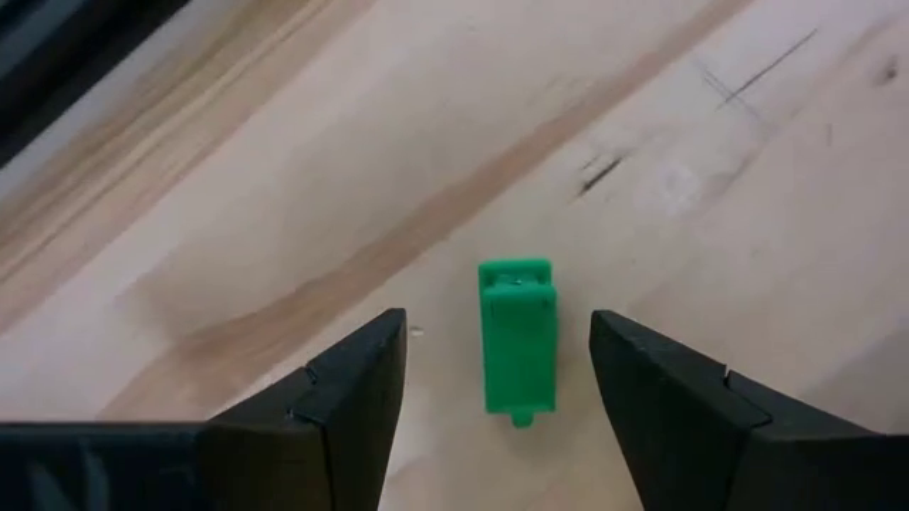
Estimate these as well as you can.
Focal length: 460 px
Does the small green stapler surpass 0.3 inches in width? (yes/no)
yes
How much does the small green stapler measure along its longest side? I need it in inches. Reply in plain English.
Best guess, 1.7 inches.
